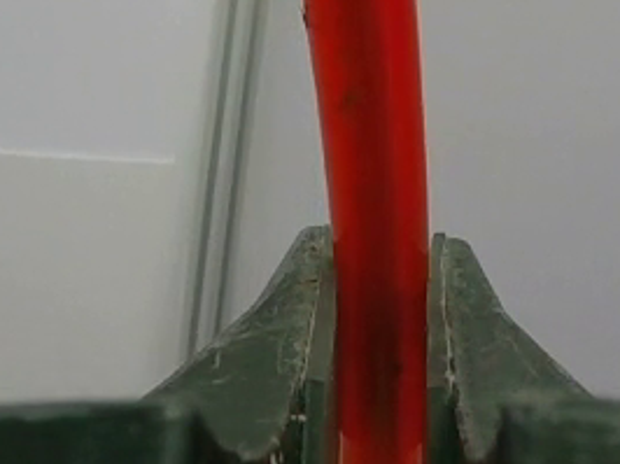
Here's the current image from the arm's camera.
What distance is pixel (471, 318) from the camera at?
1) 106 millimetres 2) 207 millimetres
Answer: 1)
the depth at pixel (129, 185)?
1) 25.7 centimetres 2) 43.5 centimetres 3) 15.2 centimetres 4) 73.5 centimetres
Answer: 4)
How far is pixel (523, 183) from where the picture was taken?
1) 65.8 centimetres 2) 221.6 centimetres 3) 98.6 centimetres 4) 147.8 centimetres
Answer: 1)
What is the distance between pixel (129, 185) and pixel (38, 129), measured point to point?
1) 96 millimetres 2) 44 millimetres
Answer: 1)
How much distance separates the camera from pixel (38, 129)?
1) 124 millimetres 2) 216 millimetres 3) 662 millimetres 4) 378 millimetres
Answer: 3)
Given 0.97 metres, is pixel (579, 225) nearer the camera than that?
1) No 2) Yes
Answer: 2)
